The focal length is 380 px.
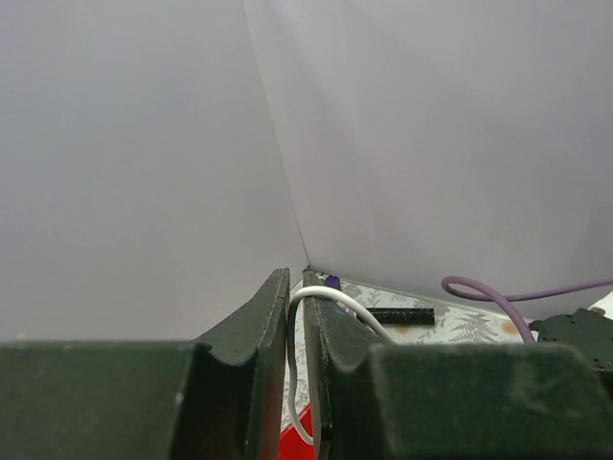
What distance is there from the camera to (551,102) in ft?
2.09

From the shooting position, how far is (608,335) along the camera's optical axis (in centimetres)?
26.9

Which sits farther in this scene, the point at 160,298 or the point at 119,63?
the point at 160,298

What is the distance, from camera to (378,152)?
2.886 ft

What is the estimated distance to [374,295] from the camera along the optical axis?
3.398ft

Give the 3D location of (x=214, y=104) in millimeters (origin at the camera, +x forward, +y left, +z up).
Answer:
(850, 193, 291)

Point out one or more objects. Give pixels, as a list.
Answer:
- cable [332, 292]

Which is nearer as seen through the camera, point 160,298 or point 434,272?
point 160,298

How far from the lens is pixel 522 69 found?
0.64 meters

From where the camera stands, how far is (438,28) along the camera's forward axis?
26.50 inches

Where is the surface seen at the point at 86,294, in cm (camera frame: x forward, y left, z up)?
(68.0, 38.8, -11.2)

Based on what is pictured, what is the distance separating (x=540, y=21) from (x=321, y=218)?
666mm

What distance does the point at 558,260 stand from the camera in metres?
0.78

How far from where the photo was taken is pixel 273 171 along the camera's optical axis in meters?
1.04

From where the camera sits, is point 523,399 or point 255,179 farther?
point 255,179

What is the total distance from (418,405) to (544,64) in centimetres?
76.6

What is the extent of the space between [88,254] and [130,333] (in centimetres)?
18.9

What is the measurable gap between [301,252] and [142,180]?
57.7 cm
